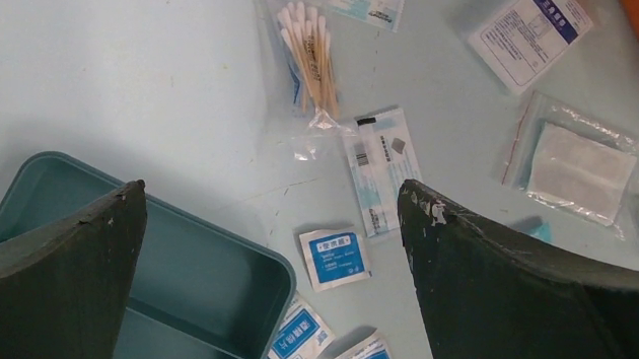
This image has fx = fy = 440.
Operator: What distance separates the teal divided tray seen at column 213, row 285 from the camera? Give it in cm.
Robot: 33.8 centimeters
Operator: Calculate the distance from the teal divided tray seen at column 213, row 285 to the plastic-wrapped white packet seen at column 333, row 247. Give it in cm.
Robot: 9.9 centimeters
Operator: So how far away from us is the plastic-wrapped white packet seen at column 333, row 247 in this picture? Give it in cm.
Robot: 35.1 centimeters
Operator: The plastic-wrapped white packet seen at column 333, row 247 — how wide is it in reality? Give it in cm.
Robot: 4.9 centimeters
